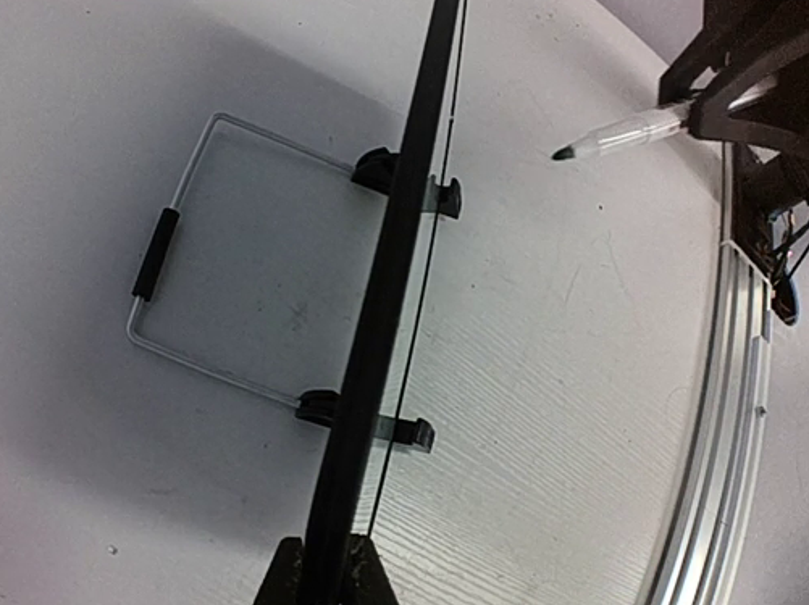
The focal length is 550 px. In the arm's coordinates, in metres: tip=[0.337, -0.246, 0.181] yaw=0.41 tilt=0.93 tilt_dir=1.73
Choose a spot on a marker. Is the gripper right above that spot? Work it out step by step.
Marker: at (661, 123)
Going straight down, the gripper lands at: (220, 531)
Error right in the picture ≈ 0.103 m
Error up in the picture ≈ 0.113 m
Picture right, in the arm's axes = (cos(yaw), sin(yaw)) = (cos(0.41), sin(0.41)) = (0.917, 0.399)
Picture up, in the arm's axes = (-sin(yaw), cos(yaw)) = (-0.399, 0.917)
Move = error right × picture right + error up × picture up = 0.103 × (0.917, 0.399) + 0.113 × (-0.399, 0.917) = (0.049, 0.145) m
New position = tip + move = (0.337, -0.246) + (0.049, 0.145) = (0.386, -0.101) m
Distance to move = √(0.049² + 0.145²) = 0.153 m
Lined up (within 0.02 m)? 0.153 ≥ 0.02, so no
